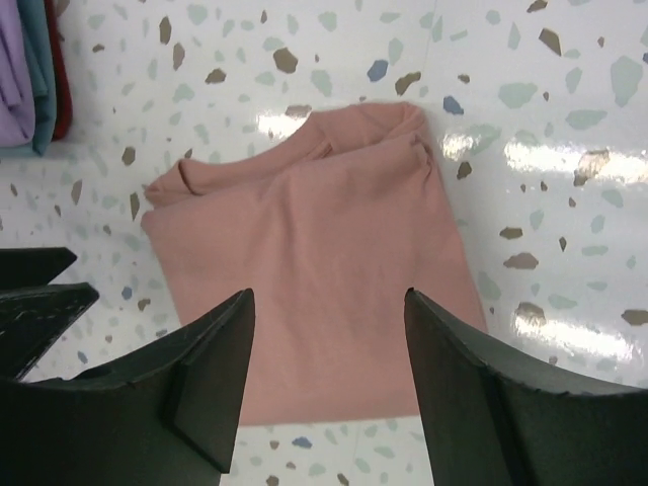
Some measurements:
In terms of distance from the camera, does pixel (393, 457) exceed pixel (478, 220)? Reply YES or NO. YES.
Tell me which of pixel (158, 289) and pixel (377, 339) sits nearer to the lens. pixel (377, 339)
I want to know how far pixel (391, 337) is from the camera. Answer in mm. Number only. 285
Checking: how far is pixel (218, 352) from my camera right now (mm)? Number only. 100
